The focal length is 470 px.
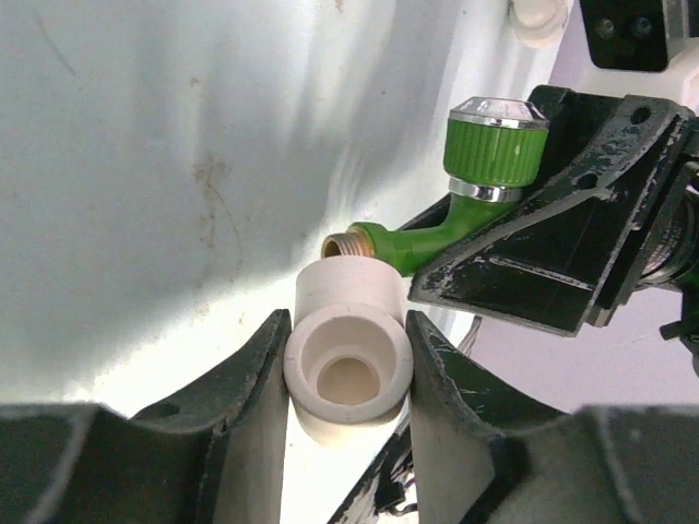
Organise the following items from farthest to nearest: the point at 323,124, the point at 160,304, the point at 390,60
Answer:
1. the point at 390,60
2. the point at 323,124
3. the point at 160,304

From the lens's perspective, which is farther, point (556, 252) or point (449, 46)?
point (449, 46)

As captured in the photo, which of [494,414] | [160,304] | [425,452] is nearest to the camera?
[494,414]

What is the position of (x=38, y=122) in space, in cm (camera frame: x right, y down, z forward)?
(-5.3, -2.4, 8.1)

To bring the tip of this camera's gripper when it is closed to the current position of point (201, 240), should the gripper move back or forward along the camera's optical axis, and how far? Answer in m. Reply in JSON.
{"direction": "back", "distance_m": 0.022}

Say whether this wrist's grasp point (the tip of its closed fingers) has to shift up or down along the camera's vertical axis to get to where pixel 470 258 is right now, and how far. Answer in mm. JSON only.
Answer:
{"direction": "up", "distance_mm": 20}

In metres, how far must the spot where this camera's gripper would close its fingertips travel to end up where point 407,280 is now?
0.04

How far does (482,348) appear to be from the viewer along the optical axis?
0.82 metres

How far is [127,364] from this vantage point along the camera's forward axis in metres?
0.12

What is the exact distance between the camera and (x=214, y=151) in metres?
0.12

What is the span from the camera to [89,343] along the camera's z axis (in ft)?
0.35

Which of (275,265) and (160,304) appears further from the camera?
(275,265)

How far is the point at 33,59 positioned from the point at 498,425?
9.3 cm

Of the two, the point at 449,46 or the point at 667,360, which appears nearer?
the point at 449,46

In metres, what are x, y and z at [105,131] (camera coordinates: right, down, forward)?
(-0.048, -0.026, 0.093)

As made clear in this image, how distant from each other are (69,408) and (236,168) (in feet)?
0.33

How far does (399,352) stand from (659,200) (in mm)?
142

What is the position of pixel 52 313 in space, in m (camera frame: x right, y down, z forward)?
(-0.060, 0.010, 0.096)

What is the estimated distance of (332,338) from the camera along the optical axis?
0.13 meters

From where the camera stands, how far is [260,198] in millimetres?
144

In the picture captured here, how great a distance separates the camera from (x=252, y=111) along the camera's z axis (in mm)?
128

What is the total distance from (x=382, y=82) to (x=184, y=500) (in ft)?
0.56

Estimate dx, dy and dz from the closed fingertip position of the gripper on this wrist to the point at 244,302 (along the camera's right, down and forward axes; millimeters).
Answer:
(-36, -5, 5)

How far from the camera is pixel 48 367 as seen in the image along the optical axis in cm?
9.9

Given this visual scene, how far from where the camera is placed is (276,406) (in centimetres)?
10.1

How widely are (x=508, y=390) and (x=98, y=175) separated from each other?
9.0cm

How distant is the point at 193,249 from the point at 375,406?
6.2 centimetres
